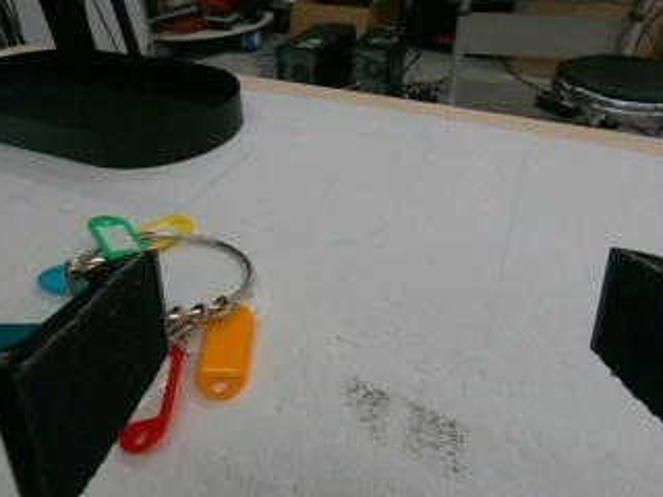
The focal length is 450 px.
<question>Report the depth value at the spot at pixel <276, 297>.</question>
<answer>23.4cm</answer>
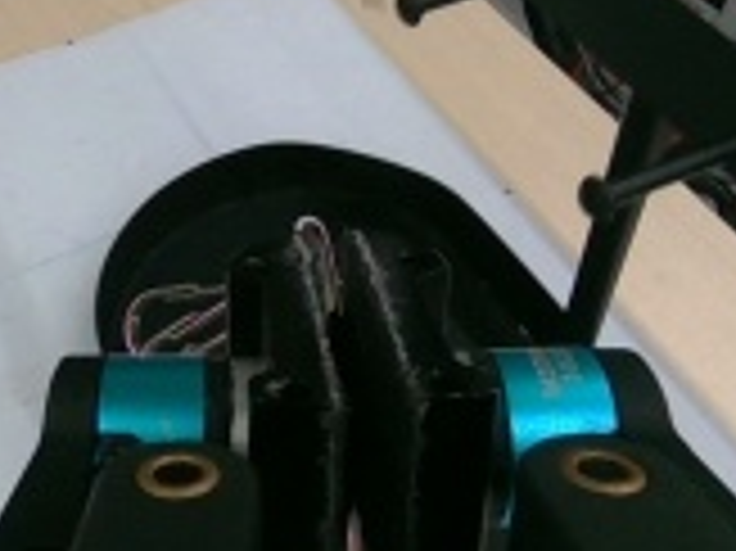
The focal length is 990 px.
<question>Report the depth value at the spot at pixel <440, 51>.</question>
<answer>51.6cm</answer>
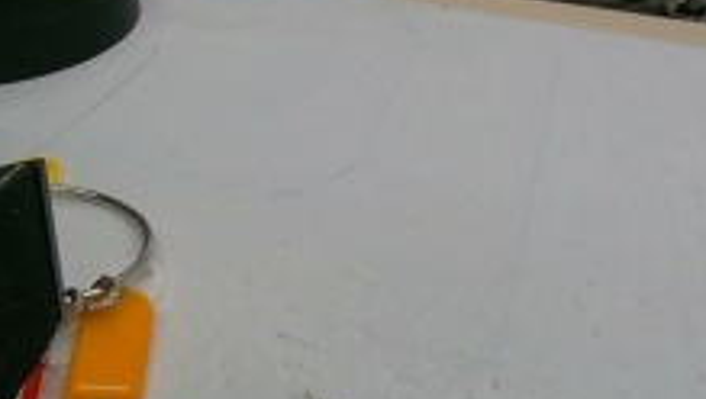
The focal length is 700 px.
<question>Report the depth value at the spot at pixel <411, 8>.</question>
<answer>41.9cm</answer>
